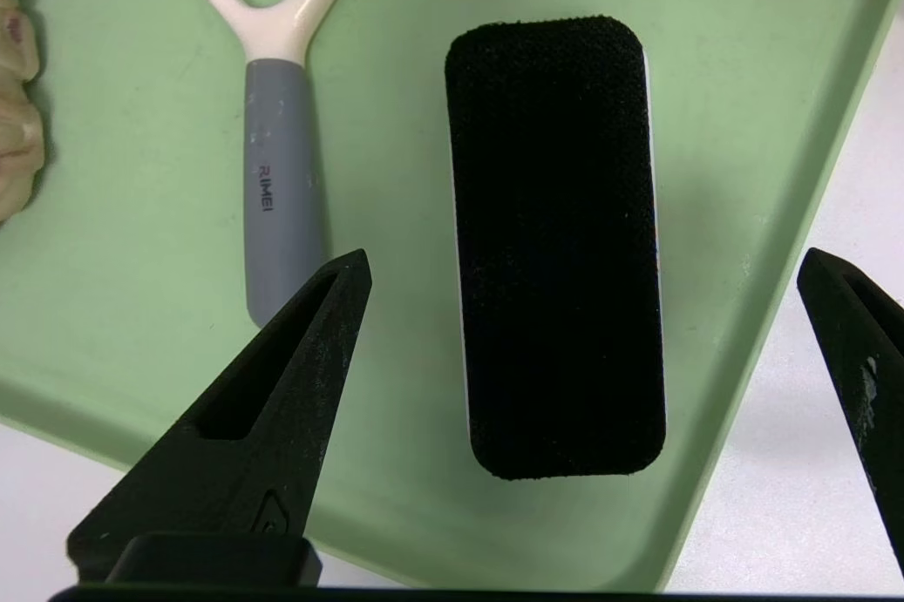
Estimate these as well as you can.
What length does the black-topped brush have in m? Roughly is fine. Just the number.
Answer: 0.13
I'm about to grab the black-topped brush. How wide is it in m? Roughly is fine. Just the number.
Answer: 0.06
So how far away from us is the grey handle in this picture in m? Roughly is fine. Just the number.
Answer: 0.17
